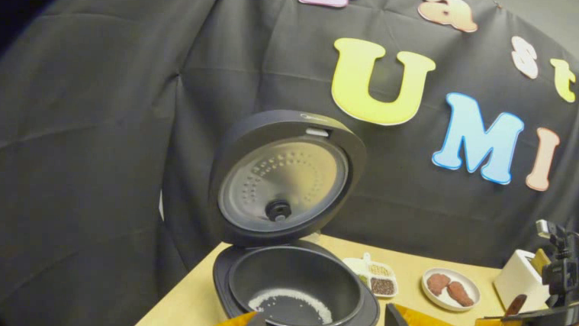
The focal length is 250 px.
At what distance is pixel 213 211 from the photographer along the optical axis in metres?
0.360

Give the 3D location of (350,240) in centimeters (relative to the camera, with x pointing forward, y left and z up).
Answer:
(87.2, -23.2, -33.4)

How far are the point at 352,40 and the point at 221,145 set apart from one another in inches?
27.62

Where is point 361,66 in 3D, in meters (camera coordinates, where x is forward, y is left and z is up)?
(0.754, -0.232, 0.386)

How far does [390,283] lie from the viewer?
577 millimetres

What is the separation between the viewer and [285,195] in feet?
1.409

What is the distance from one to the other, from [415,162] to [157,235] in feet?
3.371

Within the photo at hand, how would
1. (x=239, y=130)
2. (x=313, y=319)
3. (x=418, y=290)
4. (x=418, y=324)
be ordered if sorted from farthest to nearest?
(x=418, y=290) → (x=313, y=319) → (x=239, y=130) → (x=418, y=324)

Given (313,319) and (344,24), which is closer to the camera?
(313,319)

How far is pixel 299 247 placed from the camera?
0.454 m

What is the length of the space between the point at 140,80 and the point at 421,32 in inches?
38.92

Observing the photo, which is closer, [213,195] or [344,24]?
[213,195]

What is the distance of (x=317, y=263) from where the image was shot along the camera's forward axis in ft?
1.445

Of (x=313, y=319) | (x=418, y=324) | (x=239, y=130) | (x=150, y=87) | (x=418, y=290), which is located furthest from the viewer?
(x=150, y=87)

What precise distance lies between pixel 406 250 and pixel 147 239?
100.7cm

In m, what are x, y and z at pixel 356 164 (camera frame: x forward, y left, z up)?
(0.407, -0.114, -0.001)

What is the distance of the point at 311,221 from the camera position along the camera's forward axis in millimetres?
474

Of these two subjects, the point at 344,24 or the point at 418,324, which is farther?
the point at 344,24

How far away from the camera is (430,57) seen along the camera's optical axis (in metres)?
0.708

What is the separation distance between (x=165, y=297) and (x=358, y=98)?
2.799 feet

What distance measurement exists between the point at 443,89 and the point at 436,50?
18.0cm

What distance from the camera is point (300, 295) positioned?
43.8cm

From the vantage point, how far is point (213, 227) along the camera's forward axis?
0.382 meters
